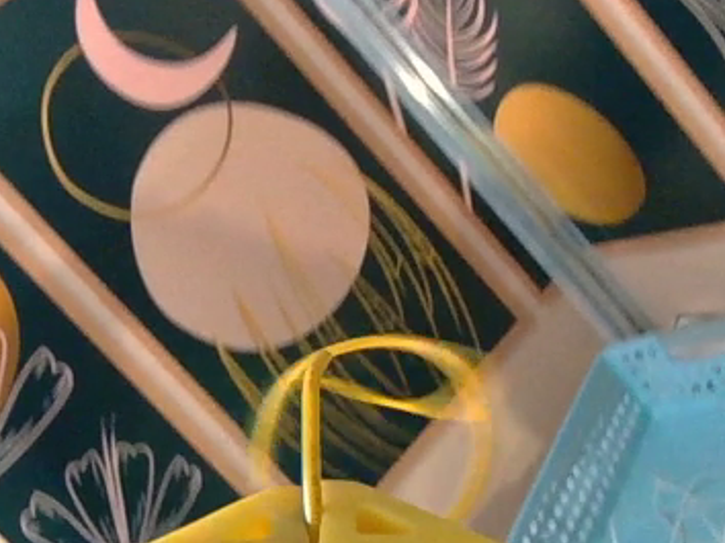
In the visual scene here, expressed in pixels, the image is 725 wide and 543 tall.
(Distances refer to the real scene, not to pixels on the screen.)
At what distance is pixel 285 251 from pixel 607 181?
0.334 metres

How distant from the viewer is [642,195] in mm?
818

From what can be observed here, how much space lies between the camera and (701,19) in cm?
62.6

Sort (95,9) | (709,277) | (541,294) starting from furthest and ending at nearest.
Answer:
(541,294) → (709,277) → (95,9)

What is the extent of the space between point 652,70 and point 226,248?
42.4cm

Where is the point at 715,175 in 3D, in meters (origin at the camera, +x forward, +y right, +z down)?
(0.733, 0.309, -0.085)

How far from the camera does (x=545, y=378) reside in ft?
3.092

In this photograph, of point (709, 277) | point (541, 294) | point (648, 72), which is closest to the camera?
point (648, 72)

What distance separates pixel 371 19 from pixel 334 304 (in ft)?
1.012

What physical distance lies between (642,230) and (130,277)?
20.52 inches

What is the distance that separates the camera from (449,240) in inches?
35.79

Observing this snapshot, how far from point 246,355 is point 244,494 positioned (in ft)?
0.444

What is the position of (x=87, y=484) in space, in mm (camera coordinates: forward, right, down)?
(736, -255, 197)

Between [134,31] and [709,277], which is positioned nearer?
[134,31]

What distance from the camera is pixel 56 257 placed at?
740mm

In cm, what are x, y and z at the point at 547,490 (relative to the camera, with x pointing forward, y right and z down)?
(71.5, 15.7, 18.7)

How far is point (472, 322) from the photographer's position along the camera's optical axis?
913 mm

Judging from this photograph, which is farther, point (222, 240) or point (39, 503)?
point (222, 240)

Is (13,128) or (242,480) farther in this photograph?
(242,480)

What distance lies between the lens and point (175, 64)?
79.9 cm

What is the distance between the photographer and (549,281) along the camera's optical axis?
95.6 cm

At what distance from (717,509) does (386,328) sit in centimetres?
35.1

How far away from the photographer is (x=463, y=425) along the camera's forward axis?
2.947 feet
